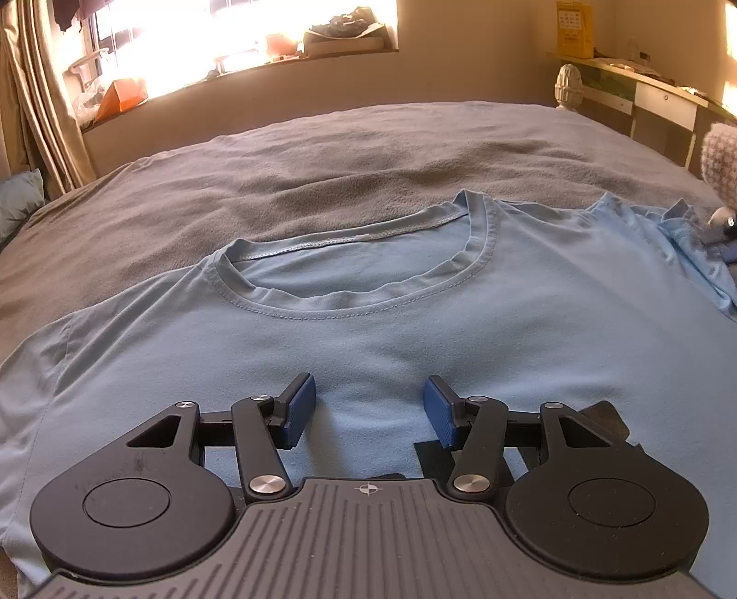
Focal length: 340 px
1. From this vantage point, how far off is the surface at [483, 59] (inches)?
approx. 44.8 in
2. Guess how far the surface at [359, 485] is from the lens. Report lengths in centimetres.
approx. 6.1 cm
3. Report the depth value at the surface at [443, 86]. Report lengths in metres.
approx. 1.209 m
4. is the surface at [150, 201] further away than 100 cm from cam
nope
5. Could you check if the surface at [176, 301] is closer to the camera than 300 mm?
yep
